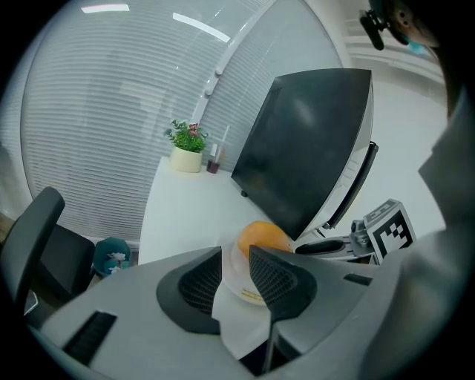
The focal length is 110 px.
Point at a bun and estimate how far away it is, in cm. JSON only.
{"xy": [261, 238], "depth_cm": 14.3}
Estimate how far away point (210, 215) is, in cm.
23.4
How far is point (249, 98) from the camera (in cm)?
48.0
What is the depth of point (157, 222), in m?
0.158
